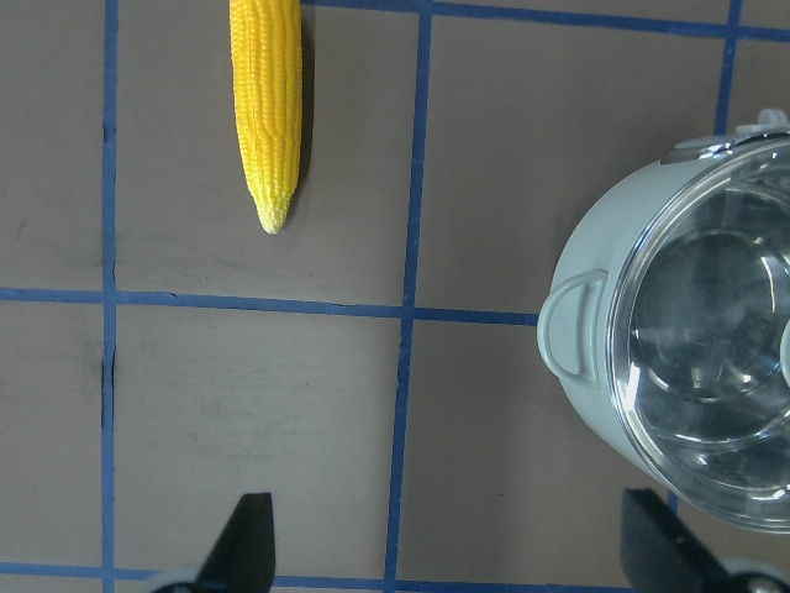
(1) Quick one: lateral offset from the jaws to the corn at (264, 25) (inches)?
Solution: left: 4.1 in
(2) how much to nudge the hand left or right for the lid at (698, 361)
Report lengths in inches.
Solution: right: 8.6 in
(3) How far should the fingers shift up or down, in the wrist frame, to be in line with the corn (inches)?
Solution: up: 8.7 in
